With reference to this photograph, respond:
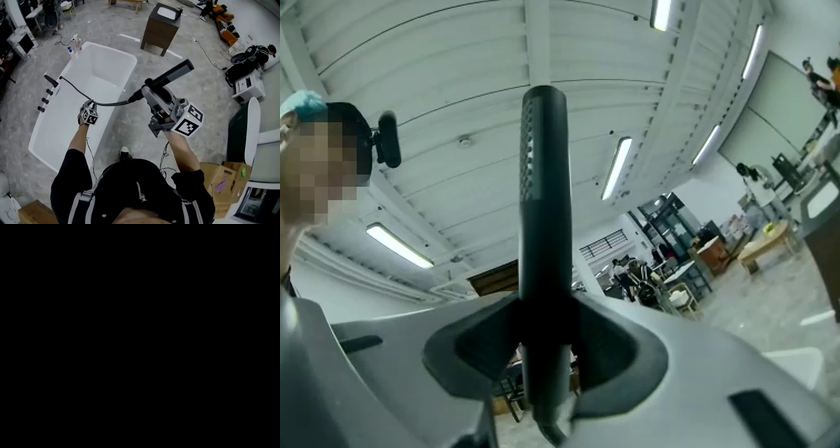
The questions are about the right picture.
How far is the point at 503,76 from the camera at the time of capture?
0.99m

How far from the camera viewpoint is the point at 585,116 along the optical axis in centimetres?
165.2

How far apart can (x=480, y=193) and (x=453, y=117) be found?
0.98 meters

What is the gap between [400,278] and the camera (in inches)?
94.39

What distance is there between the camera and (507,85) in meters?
1.07

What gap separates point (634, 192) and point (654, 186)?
76.1 cm

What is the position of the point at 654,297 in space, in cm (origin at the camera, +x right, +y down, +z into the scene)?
(139.8, 108.2, 222.8)

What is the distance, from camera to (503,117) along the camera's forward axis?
1287mm

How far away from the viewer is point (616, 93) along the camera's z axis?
1545 mm

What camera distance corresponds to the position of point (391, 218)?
1435 millimetres

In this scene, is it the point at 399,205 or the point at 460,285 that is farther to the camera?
the point at 460,285

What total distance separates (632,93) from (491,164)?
188.3 cm

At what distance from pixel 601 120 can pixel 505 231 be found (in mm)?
2250

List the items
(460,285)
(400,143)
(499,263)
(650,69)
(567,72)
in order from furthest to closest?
(460,285), (499,263), (650,69), (567,72), (400,143)

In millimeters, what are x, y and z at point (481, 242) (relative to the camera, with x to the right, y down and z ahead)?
(-1364, 344, 2747)

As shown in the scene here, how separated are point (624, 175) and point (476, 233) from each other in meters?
2.90

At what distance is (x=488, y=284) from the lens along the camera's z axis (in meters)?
3.61

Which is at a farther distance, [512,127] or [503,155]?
[503,155]

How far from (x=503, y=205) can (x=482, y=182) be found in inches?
20.59

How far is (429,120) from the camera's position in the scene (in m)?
0.97

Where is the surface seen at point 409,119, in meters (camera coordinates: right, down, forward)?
(-1.167, -0.807, 0.870)

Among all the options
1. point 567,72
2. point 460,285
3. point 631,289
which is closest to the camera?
point 567,72

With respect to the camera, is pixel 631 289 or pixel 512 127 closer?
pixel 512 127
